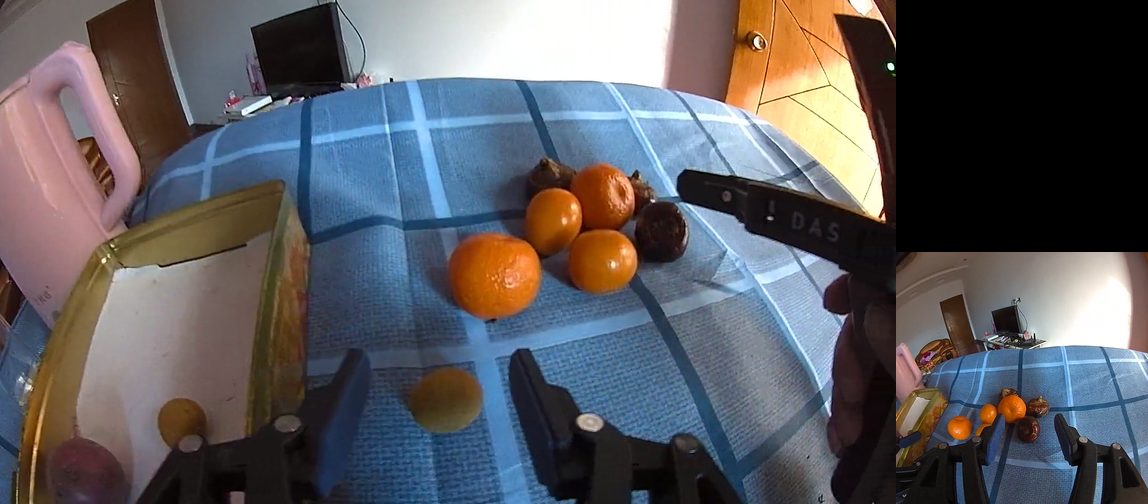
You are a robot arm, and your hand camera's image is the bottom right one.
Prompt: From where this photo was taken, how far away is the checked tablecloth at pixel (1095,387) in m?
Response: 0.20 m.

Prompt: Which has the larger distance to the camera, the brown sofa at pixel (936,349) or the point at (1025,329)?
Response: The brown sofa at pixel (936,349).

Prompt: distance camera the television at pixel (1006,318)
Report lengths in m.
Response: 1.70 m.

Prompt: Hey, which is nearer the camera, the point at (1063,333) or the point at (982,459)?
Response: The point at (982,459).

